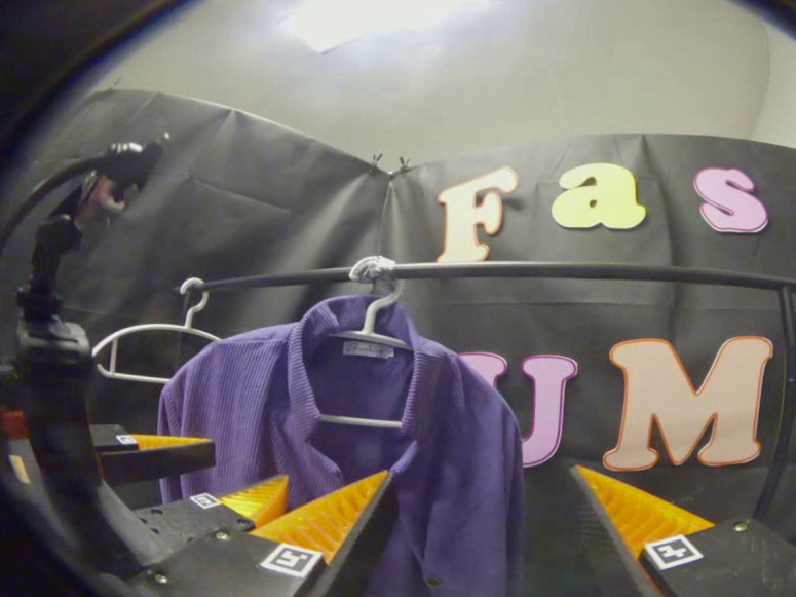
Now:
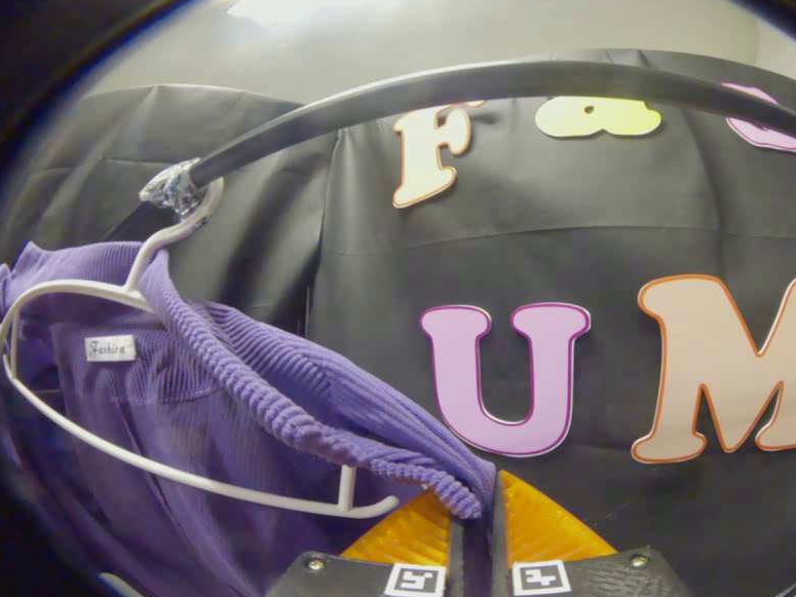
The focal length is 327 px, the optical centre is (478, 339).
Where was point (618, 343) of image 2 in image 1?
[596, 385]
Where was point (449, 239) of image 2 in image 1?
[480, 302]
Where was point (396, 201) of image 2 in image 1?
[438, 266]
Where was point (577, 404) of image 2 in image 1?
[565, 427]
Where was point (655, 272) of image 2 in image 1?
[624, 336]
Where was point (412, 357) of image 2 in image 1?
hidden
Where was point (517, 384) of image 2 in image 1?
[523, 412]
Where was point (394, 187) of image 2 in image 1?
[437, 253]
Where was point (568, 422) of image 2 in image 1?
[558, 440]
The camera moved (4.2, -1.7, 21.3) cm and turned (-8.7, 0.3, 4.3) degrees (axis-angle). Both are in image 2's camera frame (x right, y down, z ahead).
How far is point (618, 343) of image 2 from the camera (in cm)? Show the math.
In image 1: (596, 385)
Lens distortion: too large to triangulate
Estimated depth ≈ 43.3 cm
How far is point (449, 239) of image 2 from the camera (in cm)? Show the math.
In image 1: (480, 302)
Lens distortion: too large to triangulate
Estimated depth ≈ 59.2 cm
